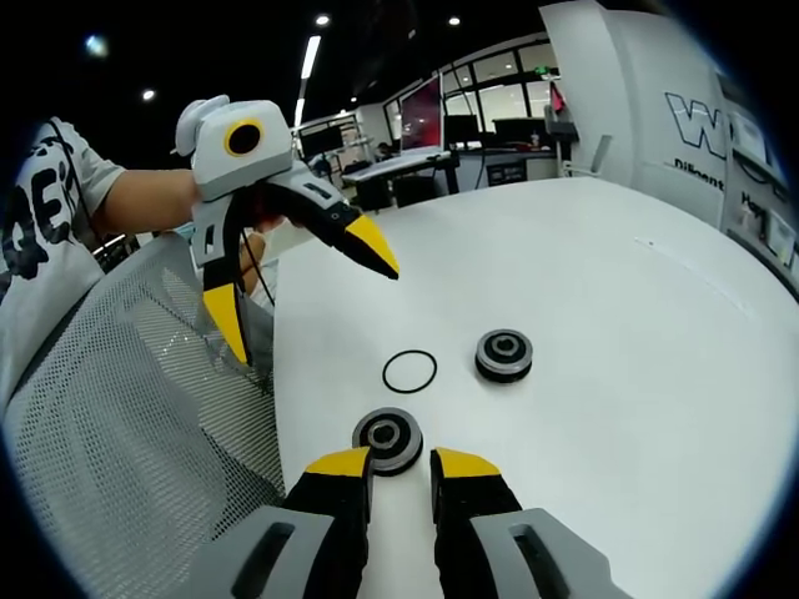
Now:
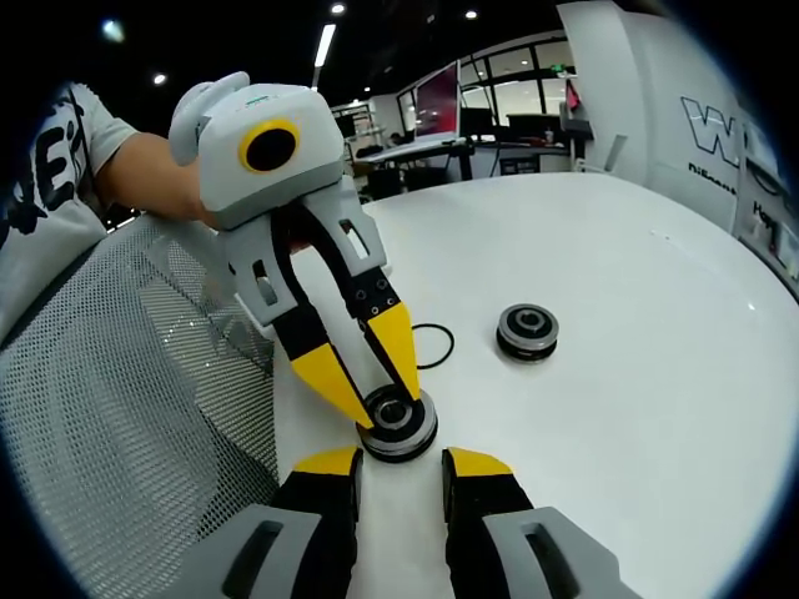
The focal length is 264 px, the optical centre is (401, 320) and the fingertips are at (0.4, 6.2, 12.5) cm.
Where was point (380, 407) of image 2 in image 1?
[372, 429]
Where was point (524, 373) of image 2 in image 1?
[504, 394]
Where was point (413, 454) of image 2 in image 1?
[402, 469]
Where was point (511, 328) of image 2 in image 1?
[488, 355]
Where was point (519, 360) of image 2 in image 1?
[498, 382]
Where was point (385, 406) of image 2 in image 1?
[376, 428]
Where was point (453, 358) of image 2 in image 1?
[436, 382]
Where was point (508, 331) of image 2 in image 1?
[486, 357]
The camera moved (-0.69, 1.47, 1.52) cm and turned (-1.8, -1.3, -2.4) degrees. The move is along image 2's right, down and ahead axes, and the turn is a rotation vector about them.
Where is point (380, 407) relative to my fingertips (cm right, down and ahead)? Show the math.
Match in image 1: (372, 429)
Lens distortion: too large to triangulate
Depth ~ 13.3 cm
Right of the camera ~ -1.1 cm
Down from the camera ~ 4.6 cm
Offset = (right, down, depth) - fingertips = (-1.1, 4.6, 13.3) - (0.4, 6.2, 12.5) = (-1.5, -1.6, 0.8) cm
Would closing now pinch that exact spot? maybe
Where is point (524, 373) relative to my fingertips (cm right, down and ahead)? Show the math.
Match in image 1: (504, 394)
Lens distortion: too large to triangulate
Depth ~ 15.2 cm
Right of the camera ~ 7.8 cm
Down from the camera ~ 3.4 cm
Offset = (right, down, depth) - fingertips = (7.8, 3.4, 15.2) - (0.4, 6.2, 12.5) = (7.4, -2.8, 2.7) cm
Would closing now pinch that exact spot? no
